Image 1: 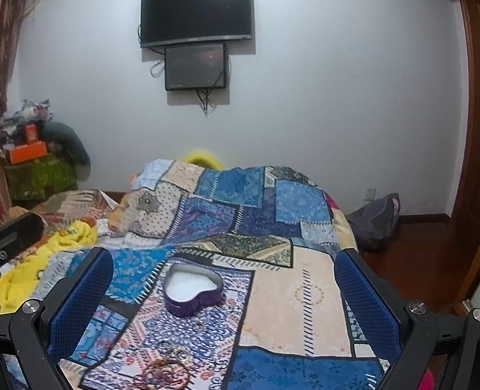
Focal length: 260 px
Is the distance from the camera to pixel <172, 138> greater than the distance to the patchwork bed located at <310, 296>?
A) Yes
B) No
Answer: A)
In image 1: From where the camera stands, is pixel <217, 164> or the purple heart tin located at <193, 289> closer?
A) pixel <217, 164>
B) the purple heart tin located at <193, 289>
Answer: B)
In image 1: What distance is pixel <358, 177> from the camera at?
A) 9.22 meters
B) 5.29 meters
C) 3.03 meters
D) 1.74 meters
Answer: D)
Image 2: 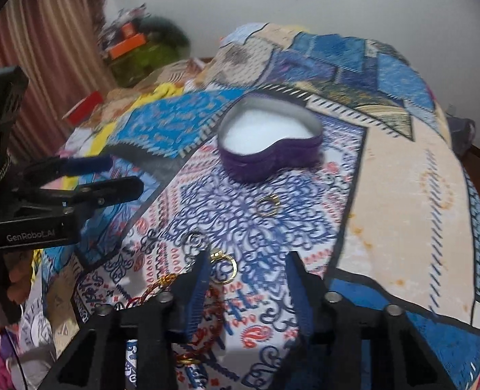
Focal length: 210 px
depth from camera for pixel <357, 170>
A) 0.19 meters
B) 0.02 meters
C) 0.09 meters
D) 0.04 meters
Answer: A)
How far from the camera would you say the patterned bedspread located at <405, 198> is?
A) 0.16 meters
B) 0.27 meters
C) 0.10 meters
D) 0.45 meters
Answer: A)
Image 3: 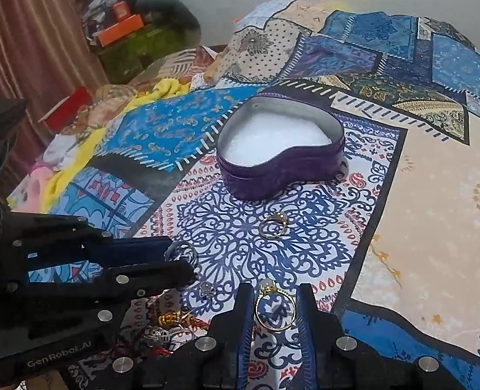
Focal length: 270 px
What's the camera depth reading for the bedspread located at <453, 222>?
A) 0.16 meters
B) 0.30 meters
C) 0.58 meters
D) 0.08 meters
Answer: A)
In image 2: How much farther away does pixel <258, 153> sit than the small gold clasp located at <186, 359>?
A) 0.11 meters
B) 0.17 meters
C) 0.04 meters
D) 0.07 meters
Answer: D)
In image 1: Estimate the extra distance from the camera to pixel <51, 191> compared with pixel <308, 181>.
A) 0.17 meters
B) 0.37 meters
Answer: B)
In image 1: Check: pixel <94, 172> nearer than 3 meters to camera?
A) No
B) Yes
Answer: B)
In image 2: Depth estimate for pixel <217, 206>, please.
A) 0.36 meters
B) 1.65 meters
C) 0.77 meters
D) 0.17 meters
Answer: D)
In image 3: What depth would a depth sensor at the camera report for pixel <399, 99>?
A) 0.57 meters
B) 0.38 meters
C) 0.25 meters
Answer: C)
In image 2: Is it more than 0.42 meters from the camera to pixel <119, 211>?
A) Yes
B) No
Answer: B)
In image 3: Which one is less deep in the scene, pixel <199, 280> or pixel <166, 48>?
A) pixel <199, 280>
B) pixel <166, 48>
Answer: A)
